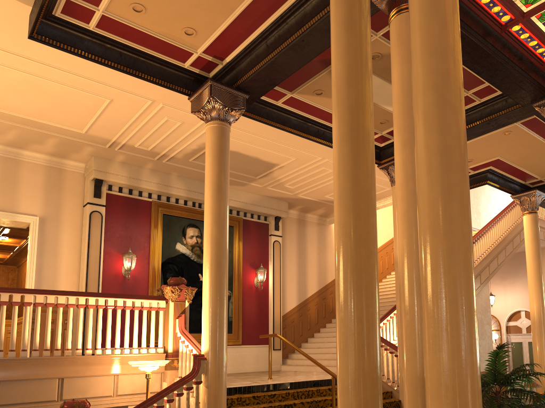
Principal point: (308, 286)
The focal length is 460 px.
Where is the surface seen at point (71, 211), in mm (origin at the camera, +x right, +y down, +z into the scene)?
(-5185, -1637, 10063)

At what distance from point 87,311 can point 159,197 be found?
10.5 feet

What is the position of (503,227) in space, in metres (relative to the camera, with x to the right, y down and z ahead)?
(6.29, -1.92, 15.00)

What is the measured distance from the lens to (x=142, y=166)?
10.5 meters

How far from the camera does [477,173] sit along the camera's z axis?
1106 centimetres

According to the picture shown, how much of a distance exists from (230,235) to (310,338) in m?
4.00

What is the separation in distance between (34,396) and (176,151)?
5726 mm

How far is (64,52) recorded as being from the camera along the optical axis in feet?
21.3

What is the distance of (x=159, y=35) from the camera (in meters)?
5.99

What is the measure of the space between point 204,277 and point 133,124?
4.04 m

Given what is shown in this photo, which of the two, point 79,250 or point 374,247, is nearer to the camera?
point 374,247

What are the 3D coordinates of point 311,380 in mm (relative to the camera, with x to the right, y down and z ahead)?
(75, 1773, 8679)

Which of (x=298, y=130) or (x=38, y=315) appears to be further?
(x=298, y=130)

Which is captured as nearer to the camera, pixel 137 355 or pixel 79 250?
pixel 137 355

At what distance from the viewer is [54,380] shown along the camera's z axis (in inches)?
241

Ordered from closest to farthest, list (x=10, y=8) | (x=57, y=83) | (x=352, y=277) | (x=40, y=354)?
1. (x=352, y=277)
2. (x=10, y=8)
3. (x=57, y=83)
4. (x=40, y=354)

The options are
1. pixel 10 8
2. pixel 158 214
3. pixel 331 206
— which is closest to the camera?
pixel 10 8

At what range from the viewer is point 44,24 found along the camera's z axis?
561 cm

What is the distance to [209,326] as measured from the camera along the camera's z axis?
246 inches

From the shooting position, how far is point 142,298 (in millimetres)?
6990

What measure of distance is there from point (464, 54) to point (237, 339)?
8.42m

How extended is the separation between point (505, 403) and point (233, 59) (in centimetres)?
570

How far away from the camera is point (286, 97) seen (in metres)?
7.53
